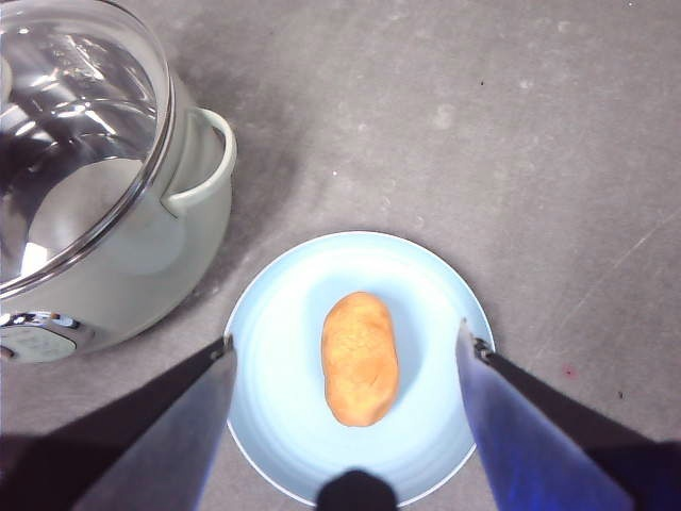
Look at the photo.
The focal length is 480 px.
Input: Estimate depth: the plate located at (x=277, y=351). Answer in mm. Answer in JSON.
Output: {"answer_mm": 368}
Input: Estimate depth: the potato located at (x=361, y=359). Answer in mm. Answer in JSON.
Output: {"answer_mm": 310}
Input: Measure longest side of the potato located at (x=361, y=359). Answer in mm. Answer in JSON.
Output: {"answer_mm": 89}
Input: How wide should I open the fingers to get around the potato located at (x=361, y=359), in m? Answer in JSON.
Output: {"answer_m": 0.049}
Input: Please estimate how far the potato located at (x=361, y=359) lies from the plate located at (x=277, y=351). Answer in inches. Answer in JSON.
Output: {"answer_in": 3.4}
